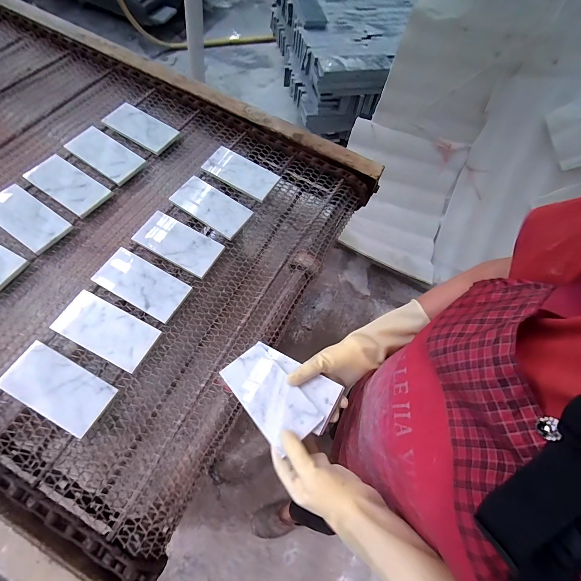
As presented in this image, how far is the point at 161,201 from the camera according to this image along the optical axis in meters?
0.624

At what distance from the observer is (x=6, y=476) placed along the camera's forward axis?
41.1 cm

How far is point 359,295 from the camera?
57.50 inches

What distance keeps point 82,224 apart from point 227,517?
1047mm

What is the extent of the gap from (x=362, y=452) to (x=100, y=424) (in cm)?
39.0

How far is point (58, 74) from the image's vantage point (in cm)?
77.5

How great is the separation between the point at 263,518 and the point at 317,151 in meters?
1.184

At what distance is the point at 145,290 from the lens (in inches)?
20.68

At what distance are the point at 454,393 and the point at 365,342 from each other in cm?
20.1

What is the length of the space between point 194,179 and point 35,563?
2.123 ft

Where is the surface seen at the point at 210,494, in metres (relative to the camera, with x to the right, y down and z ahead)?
(-0.286, 0.723, 1.059)

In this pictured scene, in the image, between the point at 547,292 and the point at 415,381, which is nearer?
the point at 547,292

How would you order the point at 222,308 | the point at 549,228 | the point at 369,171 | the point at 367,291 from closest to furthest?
the point at 549,228, the point at 222,308, the point at 369,171, the point at 367,291

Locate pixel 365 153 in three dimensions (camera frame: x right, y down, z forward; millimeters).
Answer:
(414, -752, 1641)

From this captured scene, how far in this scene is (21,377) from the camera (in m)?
0.447

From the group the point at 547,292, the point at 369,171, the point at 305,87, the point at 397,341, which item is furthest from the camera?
the point at 305,87

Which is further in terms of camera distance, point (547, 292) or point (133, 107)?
point (133, 107)

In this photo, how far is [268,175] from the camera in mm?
675

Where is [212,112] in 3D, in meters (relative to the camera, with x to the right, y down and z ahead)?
(-0.198, -0.451, 0.757)

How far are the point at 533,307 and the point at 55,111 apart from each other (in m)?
0.996

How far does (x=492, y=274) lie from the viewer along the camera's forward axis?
0.392 m

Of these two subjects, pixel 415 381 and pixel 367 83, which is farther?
pixel 367 83

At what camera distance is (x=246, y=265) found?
0.585 m
